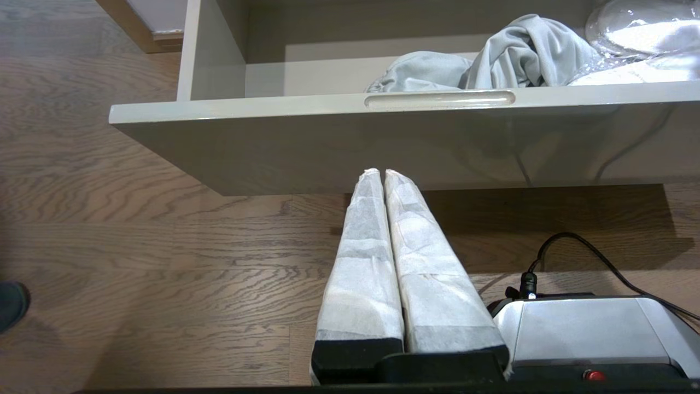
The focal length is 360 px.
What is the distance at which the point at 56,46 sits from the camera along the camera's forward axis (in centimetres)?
108.7

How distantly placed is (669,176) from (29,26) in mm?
1646

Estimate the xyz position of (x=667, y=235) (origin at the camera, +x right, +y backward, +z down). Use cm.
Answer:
(75.8, -83.9, 8.2)

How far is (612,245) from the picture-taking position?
2.759 feet

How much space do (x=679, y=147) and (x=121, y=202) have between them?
3.632ft

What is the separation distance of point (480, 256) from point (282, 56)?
62.8 cm

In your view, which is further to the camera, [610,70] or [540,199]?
[540,199]

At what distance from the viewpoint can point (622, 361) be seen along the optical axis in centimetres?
55.3

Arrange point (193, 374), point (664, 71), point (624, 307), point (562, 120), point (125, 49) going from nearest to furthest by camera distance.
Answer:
point (562, 120) → point (664, 71) → point (624, 307) → point (193, 374) → point (125, 49)

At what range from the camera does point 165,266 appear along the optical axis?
0.879 m

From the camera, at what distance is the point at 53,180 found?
0.969 metres

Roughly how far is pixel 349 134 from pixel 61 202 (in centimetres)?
99.8

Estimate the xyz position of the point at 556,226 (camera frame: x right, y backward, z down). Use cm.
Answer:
(50.2, -85.9, 6.2)

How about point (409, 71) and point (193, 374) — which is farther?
point (193, 374)

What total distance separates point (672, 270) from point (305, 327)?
864 millimetres

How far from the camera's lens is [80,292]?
883 mm

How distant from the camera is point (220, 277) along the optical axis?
86.5 centimetres

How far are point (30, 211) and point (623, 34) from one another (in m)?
1.356

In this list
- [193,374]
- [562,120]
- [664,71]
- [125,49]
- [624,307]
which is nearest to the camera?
[562,120]

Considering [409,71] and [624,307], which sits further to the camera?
[624,307]

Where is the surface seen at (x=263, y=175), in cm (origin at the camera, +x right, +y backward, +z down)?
(-10.2, -42.0, -3.0)

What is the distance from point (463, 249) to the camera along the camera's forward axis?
0.858 meters

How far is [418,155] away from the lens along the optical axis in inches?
14.65
